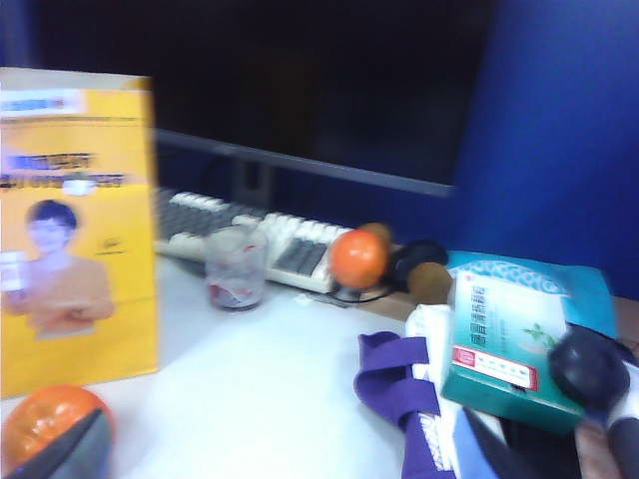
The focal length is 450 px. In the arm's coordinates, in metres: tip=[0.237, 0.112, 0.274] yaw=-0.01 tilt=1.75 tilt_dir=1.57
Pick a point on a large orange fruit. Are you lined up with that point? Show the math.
Large orange fruit: pixel (45, 424)
Going straight down, the gripper lands: below the picture
Offset right in the picture ≈ -0.172 m
Offset up in the picture ≈ 0.168 m
Picture right, in the arm's axes = (cos(yaw), sin(yaw)) = (cos(-0.01), sin(-0.01)) = (1.000, -0.010)
Picture up, in the arm's axes = (-sin(yaw), cos(yaw)) = (0.010, 1.000)
Move = offset right × picture right + offset up × picture up = -0.172 × (1.000, -0.010) + 0.168 × (0.010, 1.000) = (-0.170, 0.170) m
New position = tip + move = (0.237, 0.112) + (-0.170, 0.170) = (0.067, 0.282) m
Length of the move = √((-0.170)² + 0.170²) = 0.240 m
Lined up (within 0.02 m)? 0.240 ≥ 0.02, so no
